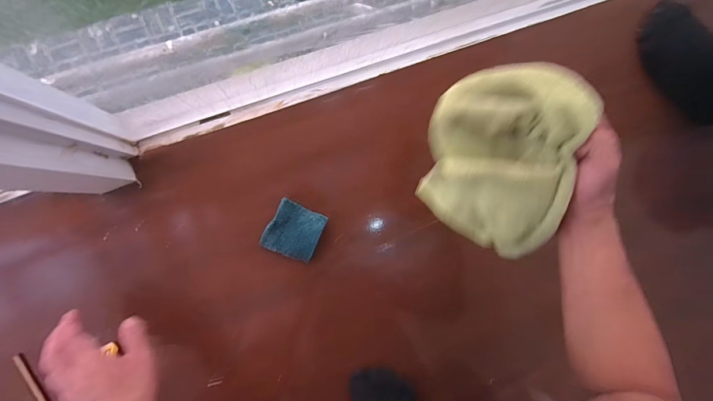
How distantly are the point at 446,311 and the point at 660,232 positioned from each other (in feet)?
2.965

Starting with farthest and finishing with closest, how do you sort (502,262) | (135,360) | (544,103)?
(502,262), (135,360), (544,103)

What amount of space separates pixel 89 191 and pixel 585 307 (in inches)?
23.14

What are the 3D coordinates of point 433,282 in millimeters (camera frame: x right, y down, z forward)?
(162, 171, 697)

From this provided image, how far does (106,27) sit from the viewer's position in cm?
217.8

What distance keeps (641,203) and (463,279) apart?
2.849 ft

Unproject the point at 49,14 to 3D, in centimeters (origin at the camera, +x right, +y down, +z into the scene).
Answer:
(-17.4, -10.5, 18.8)

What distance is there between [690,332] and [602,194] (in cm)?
118.6

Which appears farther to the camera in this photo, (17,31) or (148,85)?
(148,85)

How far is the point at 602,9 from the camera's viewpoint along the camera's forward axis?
55.3cm

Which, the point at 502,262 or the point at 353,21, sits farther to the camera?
the point at 353,21

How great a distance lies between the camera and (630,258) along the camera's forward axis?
3.966 ft

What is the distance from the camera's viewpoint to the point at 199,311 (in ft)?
1.734

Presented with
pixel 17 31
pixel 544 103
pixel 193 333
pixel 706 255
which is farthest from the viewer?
pixel 706 255

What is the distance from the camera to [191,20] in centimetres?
236.7

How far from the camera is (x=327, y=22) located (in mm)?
1074

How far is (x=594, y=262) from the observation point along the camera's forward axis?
1.070 ft

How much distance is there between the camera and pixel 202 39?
1.014 meters

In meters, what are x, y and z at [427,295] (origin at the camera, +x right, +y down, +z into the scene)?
(0.150, 0.202, 0.705)

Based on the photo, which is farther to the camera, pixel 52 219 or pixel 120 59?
pixel 120 59

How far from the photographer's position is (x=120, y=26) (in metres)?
2.170

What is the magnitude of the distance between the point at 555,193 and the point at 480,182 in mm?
70

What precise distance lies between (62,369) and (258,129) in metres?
0.375
